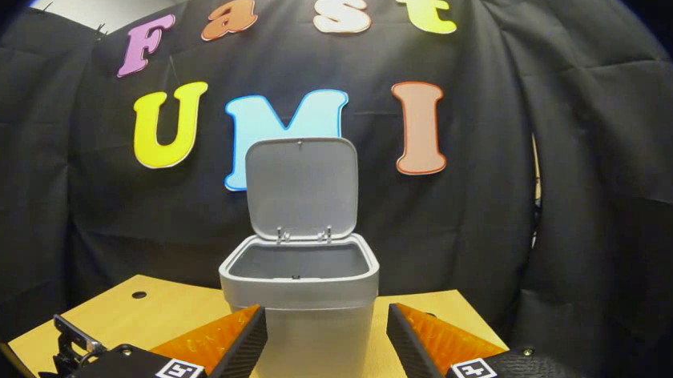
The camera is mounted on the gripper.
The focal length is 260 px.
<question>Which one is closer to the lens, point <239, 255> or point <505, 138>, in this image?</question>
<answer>point <239, 255></answer>
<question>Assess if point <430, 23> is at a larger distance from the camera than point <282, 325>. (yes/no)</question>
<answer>Yes.</answer>
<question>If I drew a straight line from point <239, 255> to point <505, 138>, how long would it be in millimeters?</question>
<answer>743</answer>
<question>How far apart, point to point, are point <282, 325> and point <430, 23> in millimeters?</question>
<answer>953</answer>
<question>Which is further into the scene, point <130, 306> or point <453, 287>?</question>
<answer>point <453, 287></answer>
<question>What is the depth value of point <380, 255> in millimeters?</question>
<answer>690</answer>
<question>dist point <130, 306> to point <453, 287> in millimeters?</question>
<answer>989</answer>
